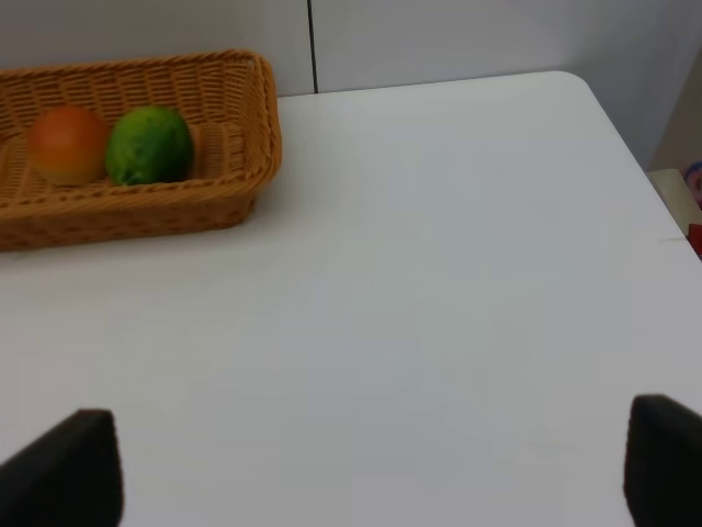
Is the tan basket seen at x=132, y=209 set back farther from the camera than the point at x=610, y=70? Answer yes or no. No
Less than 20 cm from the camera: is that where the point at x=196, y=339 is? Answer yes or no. No
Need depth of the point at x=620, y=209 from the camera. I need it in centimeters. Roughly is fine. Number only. 52
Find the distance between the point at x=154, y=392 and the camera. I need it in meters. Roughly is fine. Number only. 0.42
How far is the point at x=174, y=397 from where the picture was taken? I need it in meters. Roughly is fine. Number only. 0.41
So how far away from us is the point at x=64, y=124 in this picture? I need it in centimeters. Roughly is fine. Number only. 53
